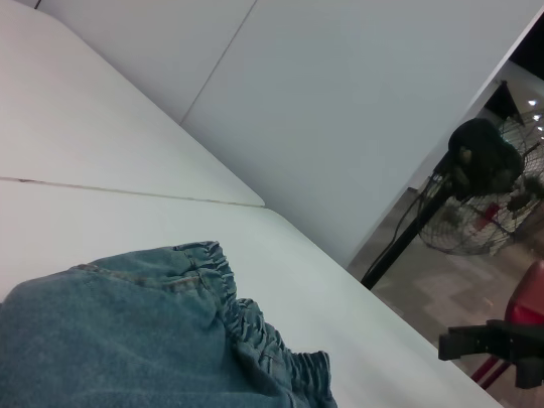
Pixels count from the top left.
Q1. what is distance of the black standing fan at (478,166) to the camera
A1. It's 143.9 centimeters away.

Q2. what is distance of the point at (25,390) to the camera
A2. It's 29.1 centimeters away.

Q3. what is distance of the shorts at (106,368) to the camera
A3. It's 32.8 centimeters away.

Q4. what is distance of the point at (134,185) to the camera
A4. It's 65.6 centimeters away.

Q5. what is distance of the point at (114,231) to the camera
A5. It's 53.4 centimeters away.

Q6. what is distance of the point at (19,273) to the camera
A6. It's 40.0 centimeters away.

